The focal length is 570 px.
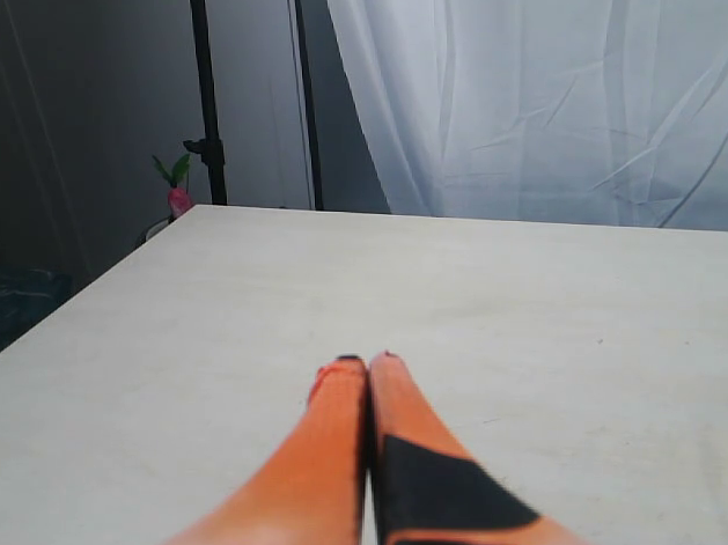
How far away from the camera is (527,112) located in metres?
0.706

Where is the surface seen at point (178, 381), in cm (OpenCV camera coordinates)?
(-14.1, 8.3, 44.1)

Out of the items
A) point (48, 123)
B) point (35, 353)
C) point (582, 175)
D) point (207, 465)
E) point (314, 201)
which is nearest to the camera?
point (207, 465)

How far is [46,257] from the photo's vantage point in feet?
4.982

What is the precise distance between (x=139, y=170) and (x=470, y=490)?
1371 millimetres

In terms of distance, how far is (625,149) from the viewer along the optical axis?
2.315ft

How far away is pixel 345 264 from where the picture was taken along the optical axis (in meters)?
0.597

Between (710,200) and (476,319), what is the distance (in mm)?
414

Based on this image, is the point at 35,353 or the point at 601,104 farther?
the point at 601,104

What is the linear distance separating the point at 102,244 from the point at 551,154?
3.826 ft

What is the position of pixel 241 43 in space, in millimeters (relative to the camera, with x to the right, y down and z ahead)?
(-217, -406, 996)

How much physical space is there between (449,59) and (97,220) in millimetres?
1065

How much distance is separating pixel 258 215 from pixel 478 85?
0.320m

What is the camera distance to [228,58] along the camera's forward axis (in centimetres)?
101.8

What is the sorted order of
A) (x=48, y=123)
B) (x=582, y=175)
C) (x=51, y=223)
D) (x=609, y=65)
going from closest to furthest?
1. (x=609, y=65)
2. (x=582, y=175)
3. (x=48, y=123)
4. (x=51, y=223)

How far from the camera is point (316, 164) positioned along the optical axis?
1.059 metres

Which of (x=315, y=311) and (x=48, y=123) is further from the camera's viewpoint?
(x=48, y=123)

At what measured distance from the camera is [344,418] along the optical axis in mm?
91

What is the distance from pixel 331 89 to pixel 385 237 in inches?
17.34

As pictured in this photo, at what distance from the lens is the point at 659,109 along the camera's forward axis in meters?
0.676

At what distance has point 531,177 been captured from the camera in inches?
29.27

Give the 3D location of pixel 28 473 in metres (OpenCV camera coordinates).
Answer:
(-0.210, 0.126, 0.366)

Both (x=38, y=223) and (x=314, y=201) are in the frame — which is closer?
(x=314, y=201)
